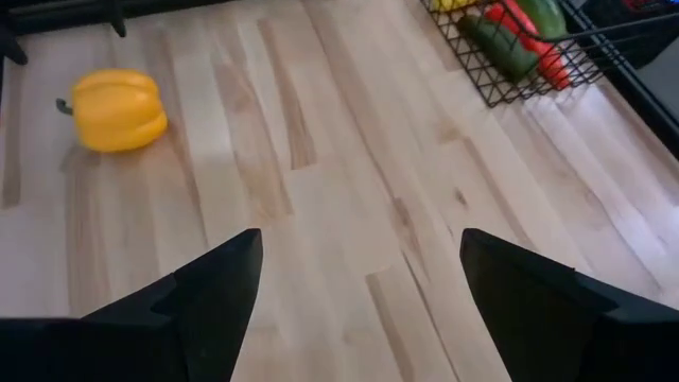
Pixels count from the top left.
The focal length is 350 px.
Measuring horizontal pixel position from the image's left edge, is the green cucumber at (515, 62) nearer to that edge than the yellow pepper at (117, 111)?
no
In a selfie-style mirrored version of this photo, is the green cucumber on the right side?
no
Relative to the gripper, which way, left or right in the camera view, is the yellow pepper at (117, 111)'s sideways misalignment?
left
